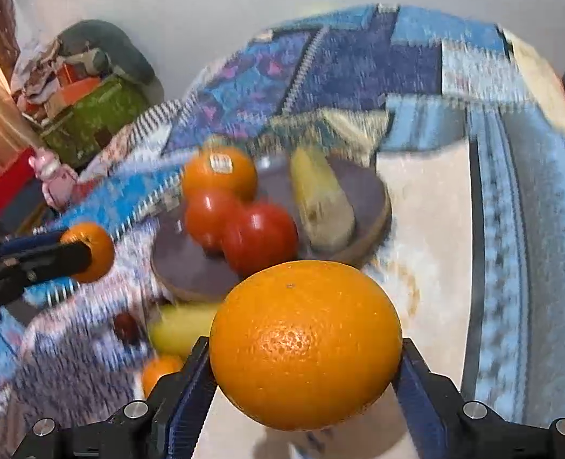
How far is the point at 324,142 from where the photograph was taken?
0.353m

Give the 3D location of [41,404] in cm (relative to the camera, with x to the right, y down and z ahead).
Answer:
(-18.5, 12.3, 17.5)

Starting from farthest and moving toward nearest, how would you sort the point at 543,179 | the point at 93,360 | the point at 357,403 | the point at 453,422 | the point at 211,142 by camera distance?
the point at 211,142 > the point at 93,360 > the point at 543,179 > the point at 357,403 > the point at 453,422

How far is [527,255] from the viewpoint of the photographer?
0.154 metres

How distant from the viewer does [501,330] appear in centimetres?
13.7

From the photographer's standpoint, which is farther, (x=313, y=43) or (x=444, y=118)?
(x=313, y=43)

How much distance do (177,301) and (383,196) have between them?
6.55 inches

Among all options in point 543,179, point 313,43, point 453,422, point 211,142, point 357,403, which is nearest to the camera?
point 453,422

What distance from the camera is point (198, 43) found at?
4.452 feet

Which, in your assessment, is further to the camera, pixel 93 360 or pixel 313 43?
pixel 313 43

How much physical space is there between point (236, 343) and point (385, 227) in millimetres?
162

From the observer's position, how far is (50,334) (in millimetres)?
236

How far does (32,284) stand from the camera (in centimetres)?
13.3

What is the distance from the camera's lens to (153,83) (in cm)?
153.5

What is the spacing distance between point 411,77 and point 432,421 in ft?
1.387

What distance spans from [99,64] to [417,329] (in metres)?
1.728

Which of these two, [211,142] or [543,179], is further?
[211,142]

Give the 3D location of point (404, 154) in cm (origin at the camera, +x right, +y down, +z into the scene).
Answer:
(10.7, -6.9, 28.0)

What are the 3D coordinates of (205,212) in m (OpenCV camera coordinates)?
(-0.055, -0.013, 0.234)

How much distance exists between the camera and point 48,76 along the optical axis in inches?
51.18

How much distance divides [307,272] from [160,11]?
1.667m

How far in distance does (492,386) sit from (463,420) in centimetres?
8.7

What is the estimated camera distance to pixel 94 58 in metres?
1.272
